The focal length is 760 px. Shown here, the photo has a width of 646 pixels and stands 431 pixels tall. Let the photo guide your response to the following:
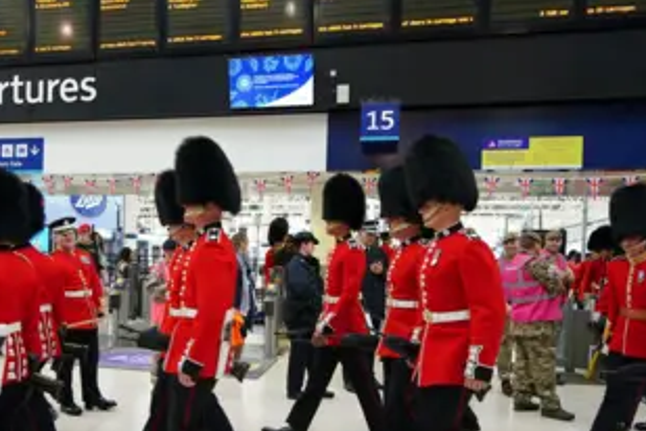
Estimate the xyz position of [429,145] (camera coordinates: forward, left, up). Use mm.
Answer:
(3872, -509, 340)

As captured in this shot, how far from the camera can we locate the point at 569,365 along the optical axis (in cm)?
934

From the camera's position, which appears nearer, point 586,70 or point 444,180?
point 444,180

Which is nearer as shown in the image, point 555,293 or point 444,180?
point 444,180

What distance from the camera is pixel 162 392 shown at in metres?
4.27

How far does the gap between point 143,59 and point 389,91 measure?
2.84 metres

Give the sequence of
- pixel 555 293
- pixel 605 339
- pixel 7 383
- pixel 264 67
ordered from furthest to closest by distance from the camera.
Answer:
pixel 264 67 > pixel 555 293 > pixel 605 339 > pixel 7 383

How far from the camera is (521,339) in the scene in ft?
23.7

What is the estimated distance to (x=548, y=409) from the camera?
6909 millimetres

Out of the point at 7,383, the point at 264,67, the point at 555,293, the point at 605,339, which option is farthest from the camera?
the point at 264,67

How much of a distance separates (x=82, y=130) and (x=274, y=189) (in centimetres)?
259

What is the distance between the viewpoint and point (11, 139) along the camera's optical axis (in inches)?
357

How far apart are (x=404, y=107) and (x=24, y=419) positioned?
17.8ft

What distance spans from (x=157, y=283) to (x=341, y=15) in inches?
151

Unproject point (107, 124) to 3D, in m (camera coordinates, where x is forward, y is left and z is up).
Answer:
(8.94, 2.59, 1.10)

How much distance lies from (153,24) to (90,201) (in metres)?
6.46

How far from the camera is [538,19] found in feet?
26.2

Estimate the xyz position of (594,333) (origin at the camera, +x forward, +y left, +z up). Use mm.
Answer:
(8443, -2822, -1259)

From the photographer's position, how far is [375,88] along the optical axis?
27.5 ft

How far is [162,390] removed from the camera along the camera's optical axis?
14.0 ft

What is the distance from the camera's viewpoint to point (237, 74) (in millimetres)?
8542

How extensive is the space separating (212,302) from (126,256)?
28.7ft
